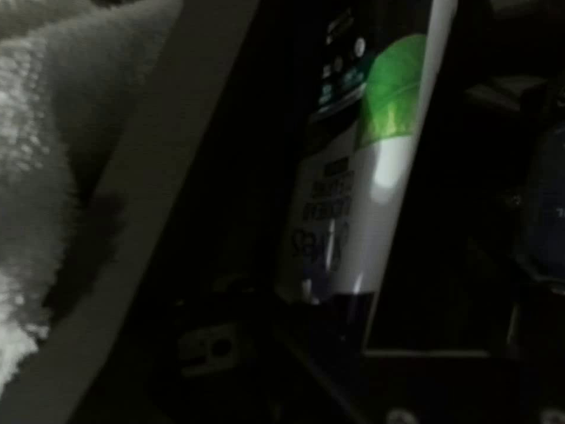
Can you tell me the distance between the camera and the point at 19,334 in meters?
0.092

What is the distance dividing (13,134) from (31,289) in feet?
0.109

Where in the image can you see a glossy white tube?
(379,176)

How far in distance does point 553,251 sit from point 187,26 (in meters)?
0.141

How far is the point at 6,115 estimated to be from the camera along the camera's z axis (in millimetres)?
93

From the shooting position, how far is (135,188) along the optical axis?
10.7cm

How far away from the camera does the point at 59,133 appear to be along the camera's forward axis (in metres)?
0.104

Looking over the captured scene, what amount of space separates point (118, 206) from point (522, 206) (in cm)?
15.2

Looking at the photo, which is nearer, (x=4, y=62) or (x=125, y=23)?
(x=4, y=62)

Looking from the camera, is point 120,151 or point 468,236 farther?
point 468,236

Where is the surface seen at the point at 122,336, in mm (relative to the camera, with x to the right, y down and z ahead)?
(-37, 29, 100)

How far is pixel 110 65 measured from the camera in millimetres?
114

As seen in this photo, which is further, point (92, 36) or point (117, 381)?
point (92, 36)

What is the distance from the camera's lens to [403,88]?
4.18 inches

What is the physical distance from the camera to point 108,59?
4.44 inches

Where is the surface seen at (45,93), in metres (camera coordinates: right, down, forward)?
(-0.053, -0.027, 0.098)

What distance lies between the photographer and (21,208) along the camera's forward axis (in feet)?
0.320

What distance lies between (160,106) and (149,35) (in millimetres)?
29
